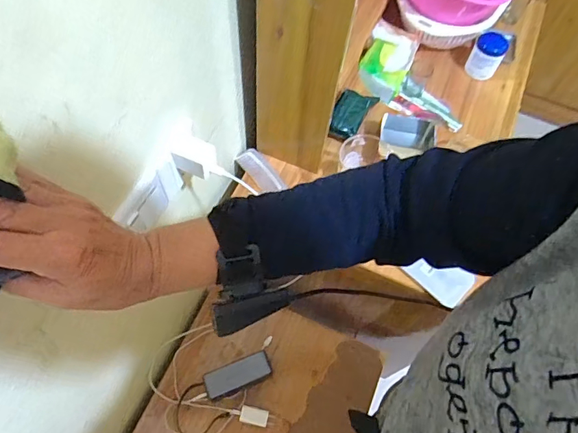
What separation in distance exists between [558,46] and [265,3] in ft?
4.54

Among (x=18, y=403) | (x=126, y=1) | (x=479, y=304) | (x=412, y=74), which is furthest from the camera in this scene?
(x=412, y=74)

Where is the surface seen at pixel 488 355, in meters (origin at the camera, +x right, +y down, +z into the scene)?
(0.135, 0.094, 0.294)

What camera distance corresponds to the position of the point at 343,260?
1.288 feet

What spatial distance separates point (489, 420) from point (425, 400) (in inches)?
3.42

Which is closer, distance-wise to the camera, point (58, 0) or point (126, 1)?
point (58, 0)

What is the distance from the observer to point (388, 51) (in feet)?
3.18

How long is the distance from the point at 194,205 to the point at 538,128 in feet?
5.28

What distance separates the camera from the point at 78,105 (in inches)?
14.84

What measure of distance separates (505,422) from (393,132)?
64.7cm

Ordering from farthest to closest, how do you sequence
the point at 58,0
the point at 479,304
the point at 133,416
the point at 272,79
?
the point at 133,416, the point at 272,79, the point at 479,304, the point at 58,0

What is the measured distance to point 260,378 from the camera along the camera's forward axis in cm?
83.4

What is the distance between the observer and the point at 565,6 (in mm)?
1488

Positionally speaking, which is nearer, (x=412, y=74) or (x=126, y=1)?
(x=126, y=1)

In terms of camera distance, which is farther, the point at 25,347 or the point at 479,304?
the point at 25,347

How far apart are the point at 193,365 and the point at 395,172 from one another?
2.208ft

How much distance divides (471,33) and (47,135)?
978mm

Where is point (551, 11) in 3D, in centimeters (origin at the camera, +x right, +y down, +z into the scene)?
(90.3, -70.7, 150.3)

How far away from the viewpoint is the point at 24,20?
0.29 m

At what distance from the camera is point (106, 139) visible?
0.43 m

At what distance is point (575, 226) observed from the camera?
0.26m

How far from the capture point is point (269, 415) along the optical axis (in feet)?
2.67

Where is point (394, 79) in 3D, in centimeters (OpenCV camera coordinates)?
(22.2, -28.9, 91.7)
